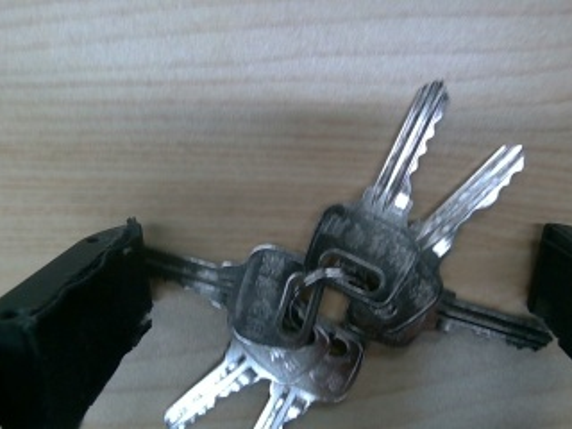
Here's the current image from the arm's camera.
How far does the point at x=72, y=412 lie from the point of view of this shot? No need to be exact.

approximately 6 centimetres

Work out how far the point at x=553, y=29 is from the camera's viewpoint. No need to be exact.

approximately 8 centimetres

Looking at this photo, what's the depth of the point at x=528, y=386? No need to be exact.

approximately 10 centimetres

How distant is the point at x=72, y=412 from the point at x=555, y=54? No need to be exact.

approximately 12 centimetres

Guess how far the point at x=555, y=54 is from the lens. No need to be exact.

approximately 8 centimetres

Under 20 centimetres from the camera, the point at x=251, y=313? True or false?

true

